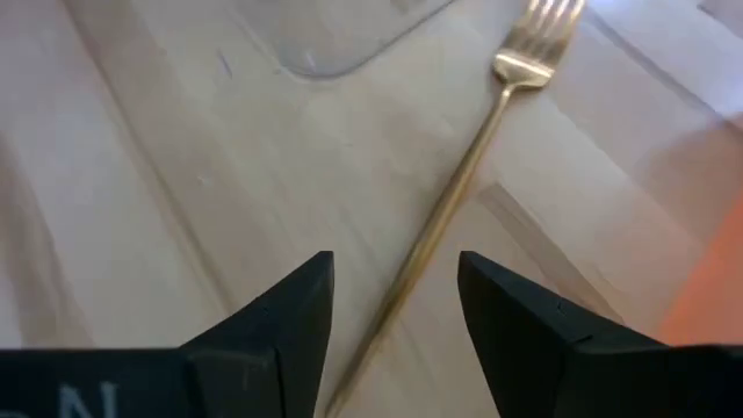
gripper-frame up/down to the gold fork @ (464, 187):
Up by 0.6 cm.
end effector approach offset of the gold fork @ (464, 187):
6.1 cm.
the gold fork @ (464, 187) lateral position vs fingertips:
Right by 3.1 cm.
